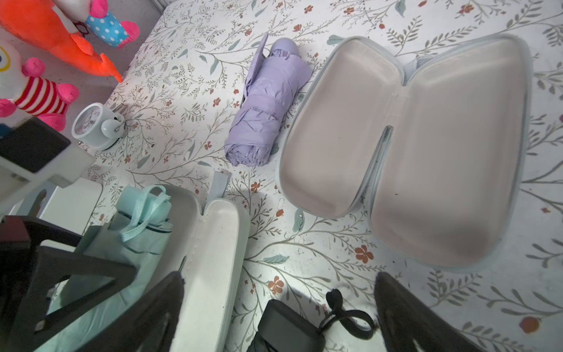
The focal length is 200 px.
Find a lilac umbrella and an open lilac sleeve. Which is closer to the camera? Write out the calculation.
Lilac umbrella: at (264, 106), depth ≈ 23.1 cm
Open lilac sleeve: at (426, 152), depth ≈ 18.6 cm
Comparison: 18.6 < 23.1
Answer: open lilac sleeve
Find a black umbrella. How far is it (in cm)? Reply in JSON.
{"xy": [286, 329], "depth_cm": 15.8}
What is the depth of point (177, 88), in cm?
40.3
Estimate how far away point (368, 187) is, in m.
0.194
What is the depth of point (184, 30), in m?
0.492
